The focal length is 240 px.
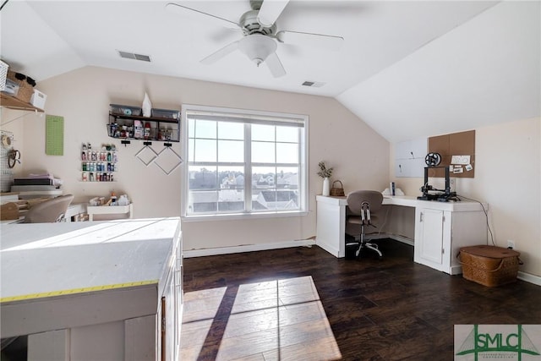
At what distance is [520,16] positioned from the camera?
189 centimetres

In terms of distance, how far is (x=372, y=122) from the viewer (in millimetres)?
4172

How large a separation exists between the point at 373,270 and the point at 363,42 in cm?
256

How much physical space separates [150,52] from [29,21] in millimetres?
953

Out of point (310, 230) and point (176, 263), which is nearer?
point (176, 263)

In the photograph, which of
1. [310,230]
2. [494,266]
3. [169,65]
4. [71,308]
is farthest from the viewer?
[310,230]

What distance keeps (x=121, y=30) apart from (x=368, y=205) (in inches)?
136

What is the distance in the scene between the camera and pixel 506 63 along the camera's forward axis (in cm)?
226

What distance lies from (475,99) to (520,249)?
177 centimetres

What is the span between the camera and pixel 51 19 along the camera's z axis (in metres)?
2.11

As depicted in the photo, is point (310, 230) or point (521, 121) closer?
point (521, 121)

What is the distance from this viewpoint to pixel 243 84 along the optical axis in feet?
11.5

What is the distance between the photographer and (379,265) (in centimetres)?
308

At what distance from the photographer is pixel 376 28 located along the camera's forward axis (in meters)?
2.17

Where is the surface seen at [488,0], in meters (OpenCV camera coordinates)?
(1.70, -1.40, 1.85)

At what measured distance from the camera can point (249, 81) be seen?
340 cm

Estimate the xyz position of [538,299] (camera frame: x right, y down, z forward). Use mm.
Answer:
(2483, 1103, 2199)

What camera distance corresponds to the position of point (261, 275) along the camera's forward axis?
276 centimetres

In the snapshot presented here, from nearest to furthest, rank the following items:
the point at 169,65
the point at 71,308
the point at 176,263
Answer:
1. the point at 71,308
2. the point at 176,263
3. the point at 169,65

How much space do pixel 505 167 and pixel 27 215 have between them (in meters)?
4.68

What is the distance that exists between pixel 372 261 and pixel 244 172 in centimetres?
220

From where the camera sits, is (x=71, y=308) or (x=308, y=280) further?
(x=308, y=280)

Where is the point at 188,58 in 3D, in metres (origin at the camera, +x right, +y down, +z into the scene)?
(-0.95, -1.42, 2.78)
